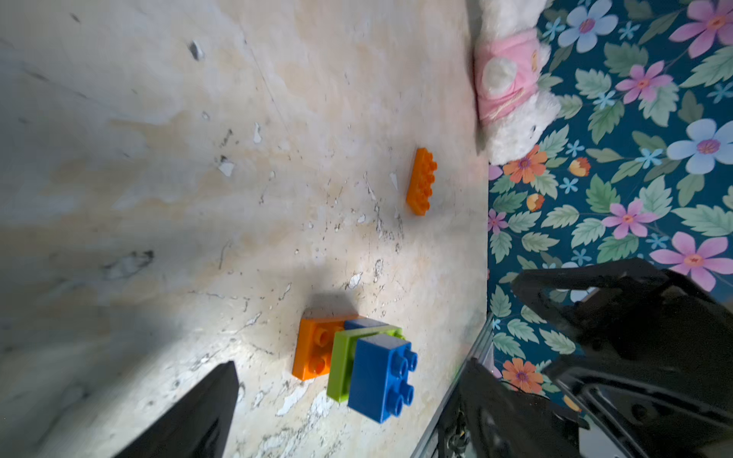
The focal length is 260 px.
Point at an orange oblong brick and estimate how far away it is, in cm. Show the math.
Position in the image: (423, 169)
Opposite edges: (415, 213), (428, 151)
Apparent size = √((428 − 415)² + (213 − 151)²) = 63 px
Real size ≈ 6.6 cm
Distance = focal length × real size ÷ apparent size = 260 × 6.6 ÷ 63 = 27.2 cm
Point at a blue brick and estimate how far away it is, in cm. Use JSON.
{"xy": [385, 360], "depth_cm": 12.4}
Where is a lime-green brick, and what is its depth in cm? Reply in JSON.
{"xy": [344, 339], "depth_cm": 13.9}
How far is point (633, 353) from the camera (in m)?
0.150
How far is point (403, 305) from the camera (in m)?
0.271
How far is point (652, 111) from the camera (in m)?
0.497
